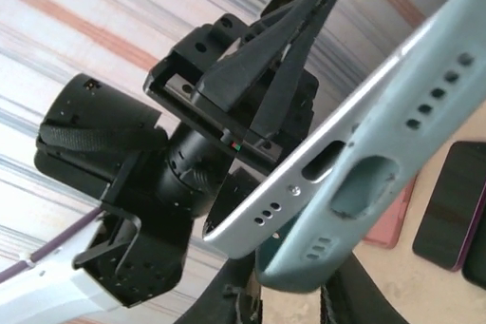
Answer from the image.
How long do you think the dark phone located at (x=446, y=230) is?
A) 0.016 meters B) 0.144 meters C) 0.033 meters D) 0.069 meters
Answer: B
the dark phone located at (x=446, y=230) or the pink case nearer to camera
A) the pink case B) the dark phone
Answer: B
